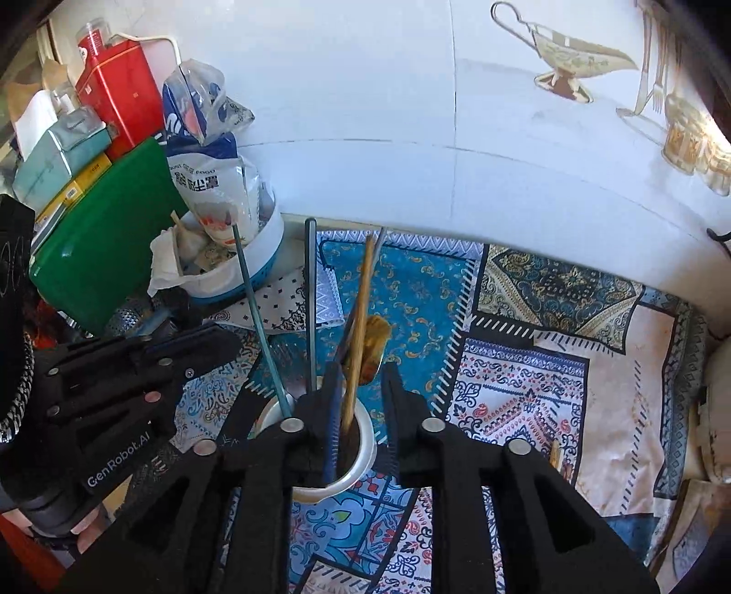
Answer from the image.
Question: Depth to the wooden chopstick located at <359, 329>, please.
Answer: Looks like 15.9 centimetres.

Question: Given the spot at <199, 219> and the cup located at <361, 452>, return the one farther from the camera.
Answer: The spot at <199, 219> is more distant.

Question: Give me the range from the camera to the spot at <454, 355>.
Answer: Maybe 30.4 centimetres.

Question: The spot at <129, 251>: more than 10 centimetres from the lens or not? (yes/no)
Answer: Yes.

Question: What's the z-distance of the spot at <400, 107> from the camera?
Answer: Its depth is about 22.6 centimetres.

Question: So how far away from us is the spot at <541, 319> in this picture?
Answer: The depth is 30.5 centimetres.

